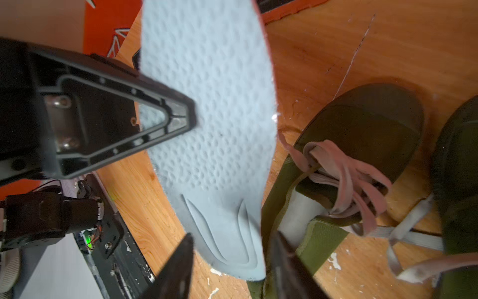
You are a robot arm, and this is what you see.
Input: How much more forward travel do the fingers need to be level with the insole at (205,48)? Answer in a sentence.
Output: The fingertips would come level with the insole at (205,48) after a forward move of 0.014 meters.
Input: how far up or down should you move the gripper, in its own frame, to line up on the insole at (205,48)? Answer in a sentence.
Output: Relative to where the jaws point in the wrist view, the insole at (205,48) is 0.091 meters up.
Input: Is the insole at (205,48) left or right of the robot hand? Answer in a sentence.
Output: In the photo, the insole at (205,48) is found to the left of the gripper.
